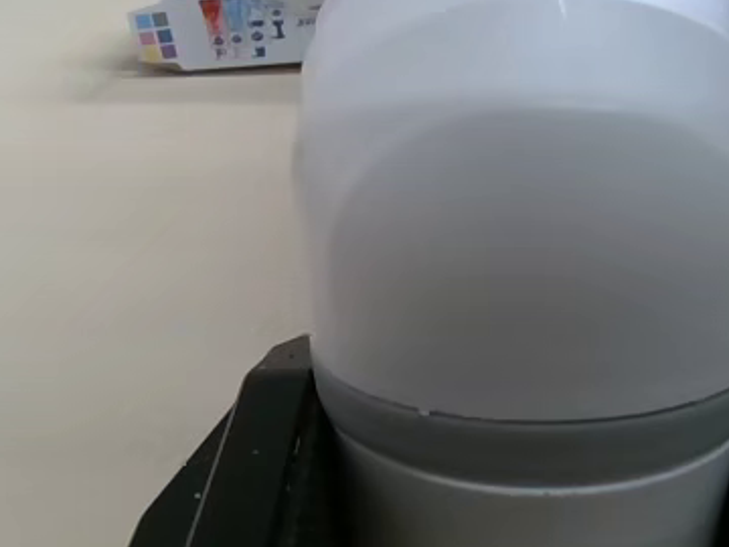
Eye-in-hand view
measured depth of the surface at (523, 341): 0.059 m.
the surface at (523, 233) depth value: 0.058 m.
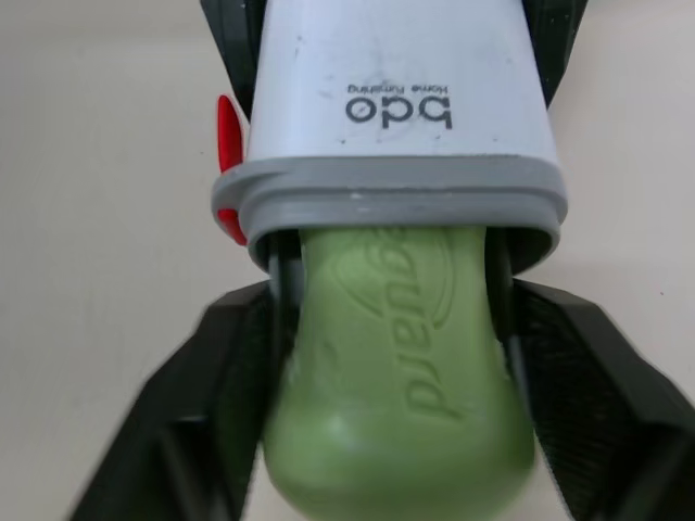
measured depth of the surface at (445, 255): 0.075 m.
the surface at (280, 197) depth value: 0.077 m.
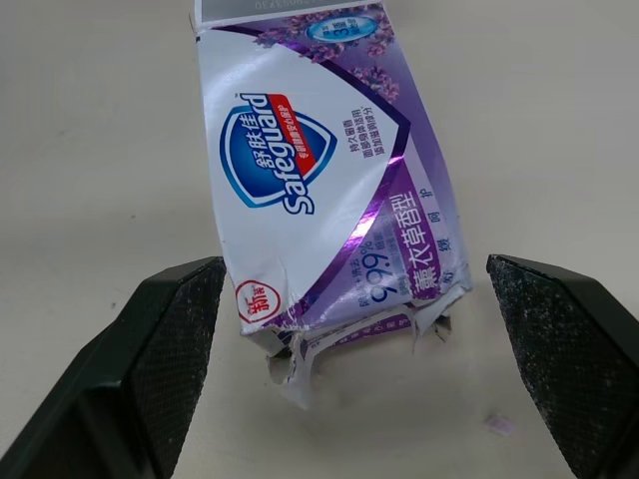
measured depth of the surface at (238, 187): 0.094 m.
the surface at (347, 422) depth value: 0.093 m.
